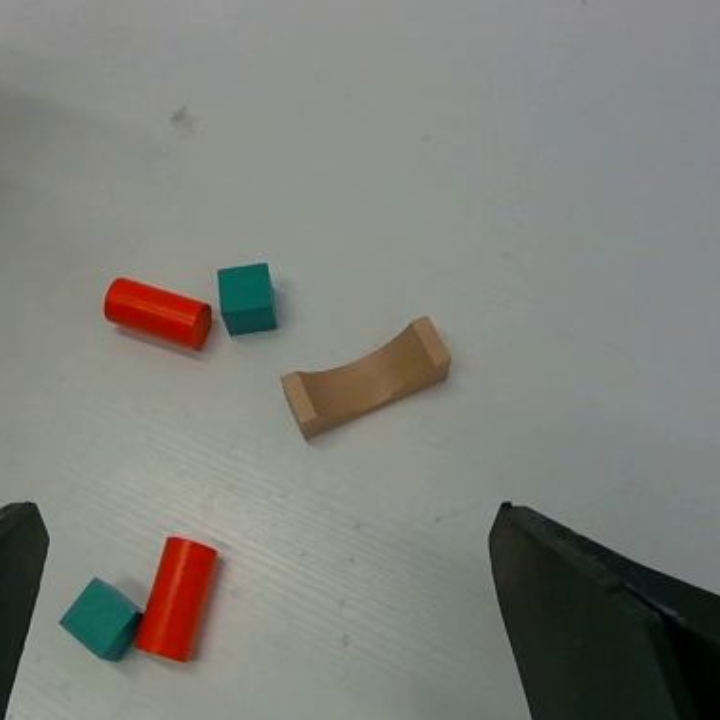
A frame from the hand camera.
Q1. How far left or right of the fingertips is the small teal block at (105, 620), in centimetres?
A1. left by 6.6

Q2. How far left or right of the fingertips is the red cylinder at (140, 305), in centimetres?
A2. left by 6.1

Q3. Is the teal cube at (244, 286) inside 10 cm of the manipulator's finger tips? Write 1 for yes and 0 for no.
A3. 0

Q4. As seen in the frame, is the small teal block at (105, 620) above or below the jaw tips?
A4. below

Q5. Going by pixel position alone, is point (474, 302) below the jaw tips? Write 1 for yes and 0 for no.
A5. 0

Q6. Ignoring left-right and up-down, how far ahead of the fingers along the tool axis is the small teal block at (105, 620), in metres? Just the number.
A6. 0.060

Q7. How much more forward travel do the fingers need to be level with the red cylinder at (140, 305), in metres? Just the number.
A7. 0.199

